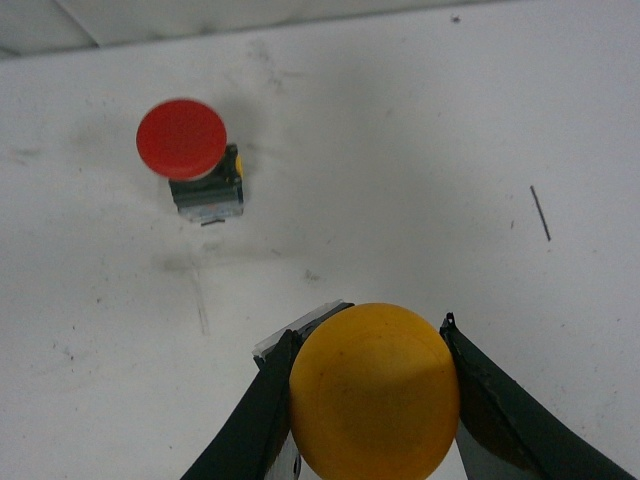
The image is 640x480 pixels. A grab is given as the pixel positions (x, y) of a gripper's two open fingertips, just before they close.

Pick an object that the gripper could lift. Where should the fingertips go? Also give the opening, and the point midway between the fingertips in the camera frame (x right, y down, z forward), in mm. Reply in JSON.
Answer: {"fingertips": [[139, 192], [250, 140]], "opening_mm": 62, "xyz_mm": [-64, -41, 204]}

